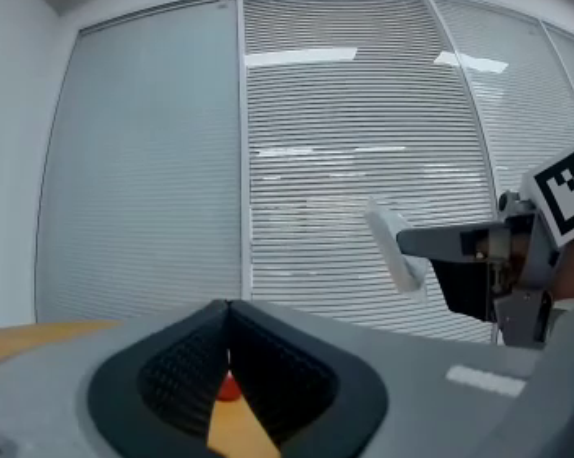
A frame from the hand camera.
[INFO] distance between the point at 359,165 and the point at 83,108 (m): 1.442
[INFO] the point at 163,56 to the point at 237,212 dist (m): 0.937
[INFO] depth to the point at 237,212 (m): 0.970
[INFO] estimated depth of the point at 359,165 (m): 1.009
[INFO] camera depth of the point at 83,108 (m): 0.937
